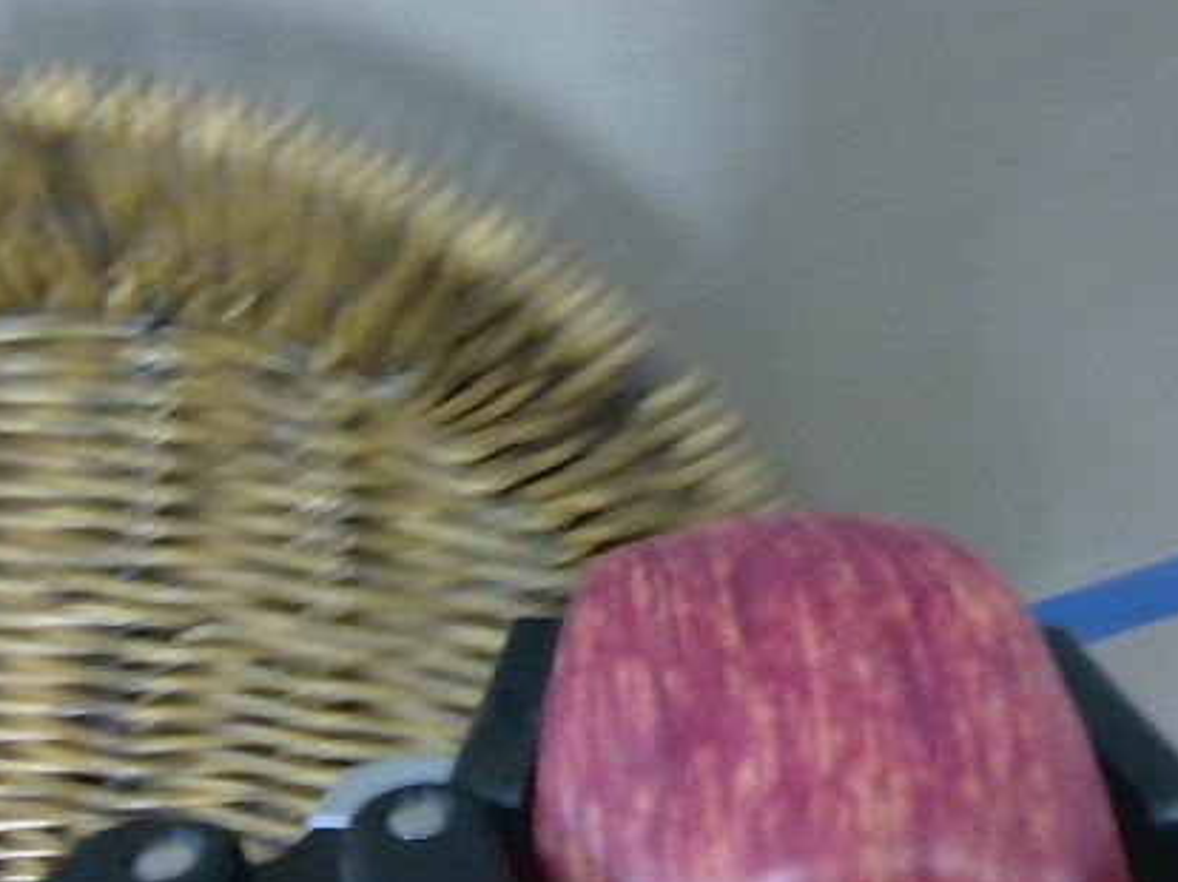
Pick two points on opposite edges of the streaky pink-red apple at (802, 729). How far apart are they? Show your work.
Real size ~ 4.7 cm
Endpoints: (544, 729), (1079, 729)
Apparent size = 1079 - 544 = 535 px
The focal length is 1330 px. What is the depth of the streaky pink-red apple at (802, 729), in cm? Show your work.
Depth = focal length * real size / apparent size = 1330 * 4.7 / 535 = 11.7 cm
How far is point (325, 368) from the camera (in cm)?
21.4
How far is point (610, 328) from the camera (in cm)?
17.8
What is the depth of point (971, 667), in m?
0.118
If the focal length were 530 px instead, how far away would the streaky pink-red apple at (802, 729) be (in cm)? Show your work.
Depth = focal length * real size / apparent size = 530 * 4.7 / 535 = 4.7 cm
